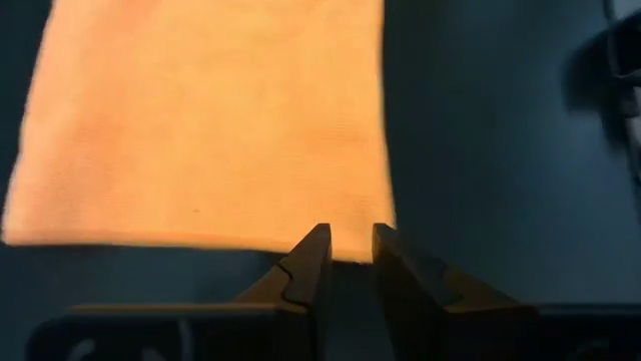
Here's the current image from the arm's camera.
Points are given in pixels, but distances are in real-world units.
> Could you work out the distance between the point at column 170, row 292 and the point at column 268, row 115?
Somewhere around 11.3 cm.
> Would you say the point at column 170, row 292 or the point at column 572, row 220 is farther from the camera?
I'd go with the point at column 572, row 220.
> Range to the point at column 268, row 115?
About 19.7 cm.
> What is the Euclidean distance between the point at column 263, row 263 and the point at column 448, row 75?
It comes to 17.4 cm.
